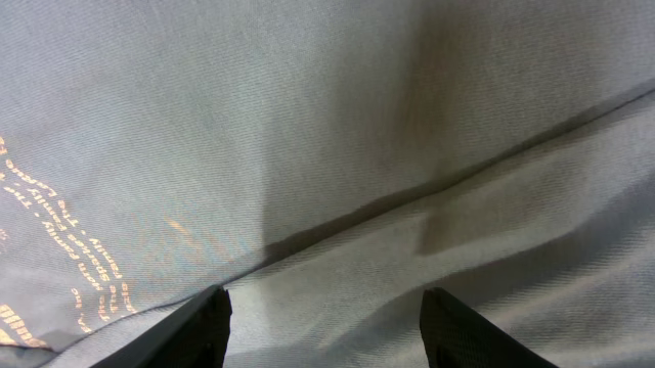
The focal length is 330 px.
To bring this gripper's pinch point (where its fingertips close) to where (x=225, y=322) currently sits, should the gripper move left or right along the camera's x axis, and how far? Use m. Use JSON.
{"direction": "left", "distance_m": 0.028}

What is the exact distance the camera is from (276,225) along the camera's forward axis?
0.12 metres

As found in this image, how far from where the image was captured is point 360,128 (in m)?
0.10

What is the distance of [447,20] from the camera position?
0.274 feet

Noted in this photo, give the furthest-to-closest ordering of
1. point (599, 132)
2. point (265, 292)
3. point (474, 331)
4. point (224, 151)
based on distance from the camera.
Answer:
1. point (265, 292)
2. point (224, 151)
3. point (599, 132)
4. point (474, 331)

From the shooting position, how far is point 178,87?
0.11m

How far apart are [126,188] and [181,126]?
0.130ft

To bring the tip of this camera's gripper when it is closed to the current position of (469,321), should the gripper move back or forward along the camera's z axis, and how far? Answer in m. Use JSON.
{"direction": "back", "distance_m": 0.025}

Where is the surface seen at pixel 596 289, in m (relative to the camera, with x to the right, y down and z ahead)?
(0.087, 0.035, 0.106)

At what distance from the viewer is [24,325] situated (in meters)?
0.18

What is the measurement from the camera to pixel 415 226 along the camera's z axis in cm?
10.9

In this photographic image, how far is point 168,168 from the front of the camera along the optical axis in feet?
0.39

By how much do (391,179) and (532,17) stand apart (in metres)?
0.06

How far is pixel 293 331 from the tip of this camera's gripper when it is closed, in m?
0.06

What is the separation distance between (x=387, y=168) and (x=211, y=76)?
0.202ft

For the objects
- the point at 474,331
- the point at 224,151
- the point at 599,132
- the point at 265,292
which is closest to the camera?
the point at 474,331

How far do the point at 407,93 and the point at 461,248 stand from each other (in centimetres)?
5.4

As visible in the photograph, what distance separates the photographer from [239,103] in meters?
0.10

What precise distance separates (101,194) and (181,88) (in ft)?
0.20

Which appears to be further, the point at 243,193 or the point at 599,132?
the point at 243,193

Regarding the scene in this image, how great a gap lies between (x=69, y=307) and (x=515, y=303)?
0.678 feet

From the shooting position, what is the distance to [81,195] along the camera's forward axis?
0.14 metres

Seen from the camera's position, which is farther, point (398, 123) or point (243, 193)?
point (243, 193)

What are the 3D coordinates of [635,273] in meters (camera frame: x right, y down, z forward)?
(0.095, 0.028, 0.101)

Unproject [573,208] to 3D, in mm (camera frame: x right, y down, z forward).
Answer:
(73, 7, 96)

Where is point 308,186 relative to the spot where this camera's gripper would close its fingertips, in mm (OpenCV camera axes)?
(-5, -34, 17)
